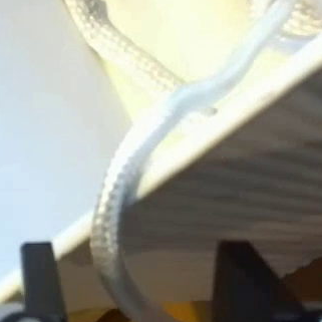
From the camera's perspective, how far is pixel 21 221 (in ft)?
0.834

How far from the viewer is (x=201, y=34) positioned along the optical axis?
34.5 cm

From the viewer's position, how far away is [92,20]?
374 mm

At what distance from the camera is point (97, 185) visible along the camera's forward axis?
30.5 cm

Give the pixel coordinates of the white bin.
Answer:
(23, 173)

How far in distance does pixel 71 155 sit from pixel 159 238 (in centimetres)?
11.9

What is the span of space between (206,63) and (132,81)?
38 mm

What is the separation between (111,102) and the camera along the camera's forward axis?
35.5cm

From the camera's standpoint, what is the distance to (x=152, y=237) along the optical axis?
18.9cm

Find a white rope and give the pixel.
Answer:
[112,237]

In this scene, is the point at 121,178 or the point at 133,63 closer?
the point at 121,178

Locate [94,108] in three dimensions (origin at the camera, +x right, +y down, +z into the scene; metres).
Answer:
(-0.031, -0.024, 0.341)

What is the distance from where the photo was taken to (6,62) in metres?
0.312

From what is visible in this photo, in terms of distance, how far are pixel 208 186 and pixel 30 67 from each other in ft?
0.554

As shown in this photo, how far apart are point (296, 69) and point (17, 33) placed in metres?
0.209

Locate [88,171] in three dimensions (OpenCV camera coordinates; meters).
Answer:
(-0.030, 0.004, 0.306)

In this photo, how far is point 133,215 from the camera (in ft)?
0.567
